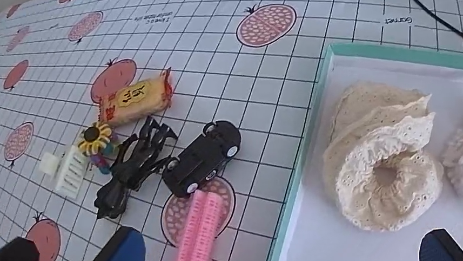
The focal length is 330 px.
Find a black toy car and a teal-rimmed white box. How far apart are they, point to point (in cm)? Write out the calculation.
Black toy car: at (214, 147), depth ~ 26.9 cm
Teal-rimmed white box: at (455, 69), depth ~ 26.4 cm
Gap in the image plane ~ 22.0 cm
Depth gap = 26.9 - 26.4 = 0.5 cm
Distance = sqrt(gap in the image plane**2 + depth gap**2) = sqrt(22.0**2 + 0.5**2) = 22.0 cm
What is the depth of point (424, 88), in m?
0.273
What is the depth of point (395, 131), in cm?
20.6
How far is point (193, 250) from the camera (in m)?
0.232
